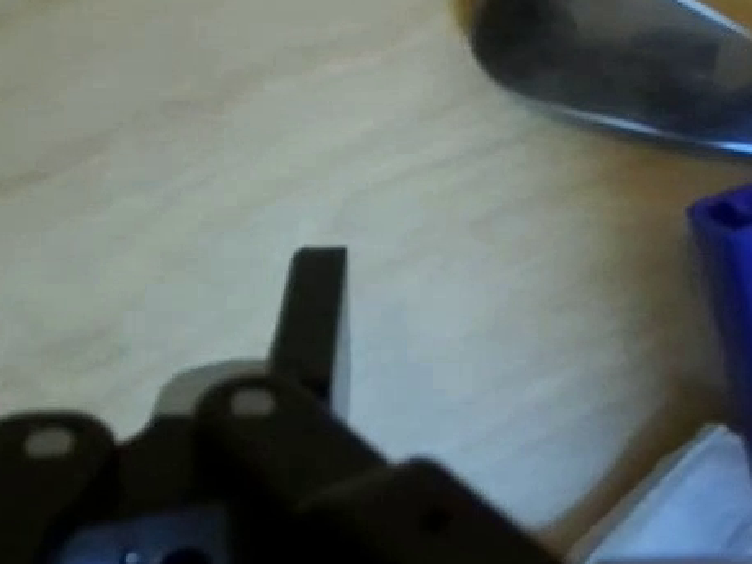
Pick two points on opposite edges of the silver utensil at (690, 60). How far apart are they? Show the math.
Physical span ≈ 2.3 cm
Endpoints: (662, 141), (709, 8)
Span in pixels = √((709 − 662)² + (141 − 8)²) = 141 px
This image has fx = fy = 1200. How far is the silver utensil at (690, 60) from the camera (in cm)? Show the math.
Distance from the camera = focal length × physical span ÷ span in pixels = 1200 × 2.3 ÷ 141 = 19.6 cm
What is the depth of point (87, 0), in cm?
17.5
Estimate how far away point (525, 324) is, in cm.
20.8
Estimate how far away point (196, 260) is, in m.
0.194
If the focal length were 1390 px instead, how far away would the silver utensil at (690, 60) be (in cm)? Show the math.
Distance from the camera = focal length × physical span ÷ span in pixels = 1390 × 2.3 ÷ 141 = 22.7 cm
